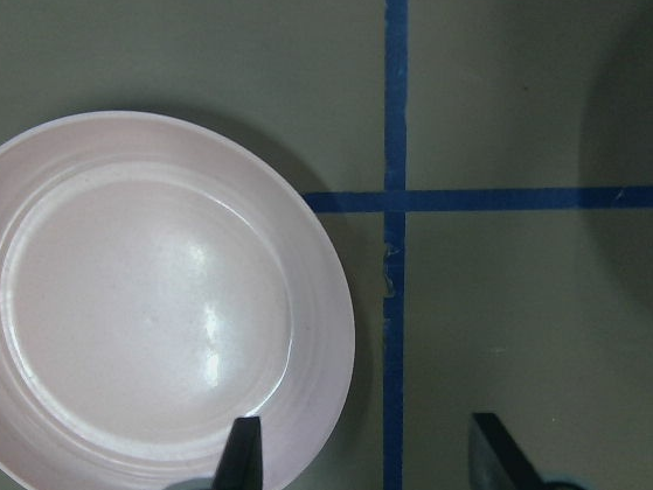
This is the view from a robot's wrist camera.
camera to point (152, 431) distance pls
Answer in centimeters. 27.4
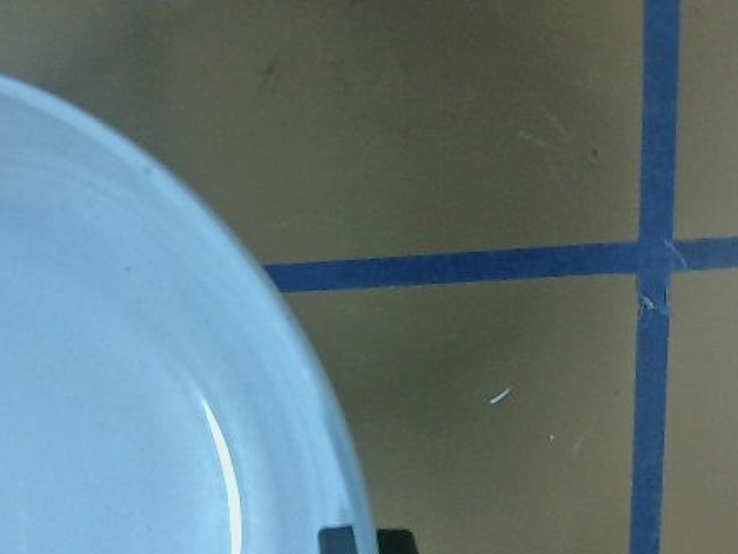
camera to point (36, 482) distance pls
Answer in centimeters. 17.3
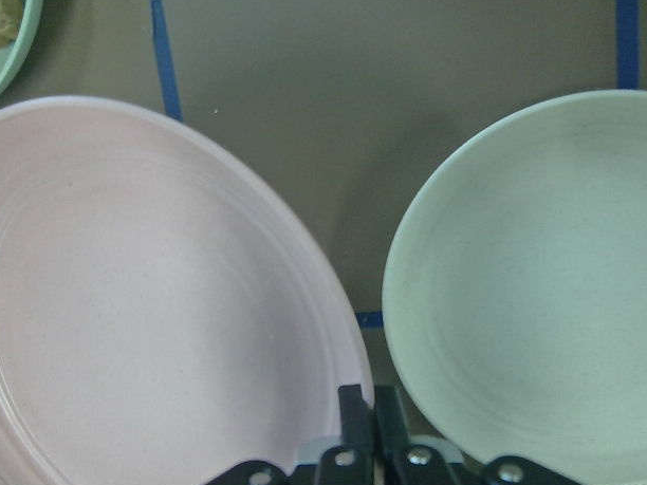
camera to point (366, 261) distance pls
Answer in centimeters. 27.6
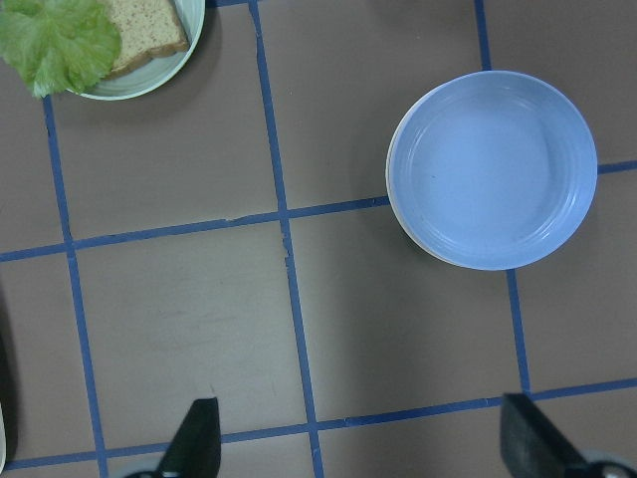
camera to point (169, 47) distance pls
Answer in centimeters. 48.6
